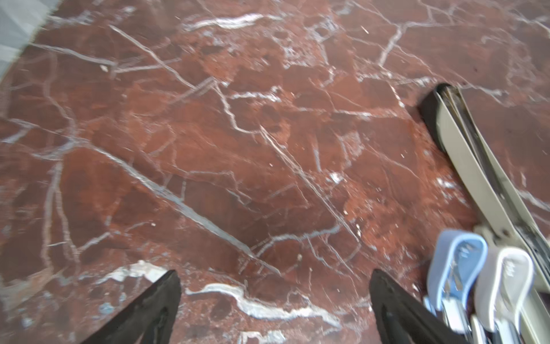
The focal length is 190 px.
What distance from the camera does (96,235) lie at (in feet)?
0.546

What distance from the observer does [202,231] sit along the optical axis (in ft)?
0.564

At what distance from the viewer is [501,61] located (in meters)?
0.254

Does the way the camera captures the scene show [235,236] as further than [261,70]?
No

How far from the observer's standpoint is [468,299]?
0.546 feet

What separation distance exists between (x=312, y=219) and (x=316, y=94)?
0.132 metres

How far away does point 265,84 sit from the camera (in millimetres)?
224

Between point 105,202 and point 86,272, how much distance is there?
0.177 feet

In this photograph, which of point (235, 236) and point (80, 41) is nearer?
point (235, 236)

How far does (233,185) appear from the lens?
18.6 cm

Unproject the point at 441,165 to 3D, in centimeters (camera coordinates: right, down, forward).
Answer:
(17.6, -0.6, 20.3)

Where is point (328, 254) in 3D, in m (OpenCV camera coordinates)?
(0.049, 0.069, 0.171)

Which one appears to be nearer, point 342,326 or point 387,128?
point 342,326

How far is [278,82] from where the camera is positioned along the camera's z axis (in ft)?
0.739

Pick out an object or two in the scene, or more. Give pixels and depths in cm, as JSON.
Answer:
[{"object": "blue stapler", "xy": [455, 268], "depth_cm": 15.4}]

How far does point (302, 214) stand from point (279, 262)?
45mm

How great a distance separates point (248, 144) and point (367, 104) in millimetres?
144

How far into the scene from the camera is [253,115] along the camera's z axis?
210mm
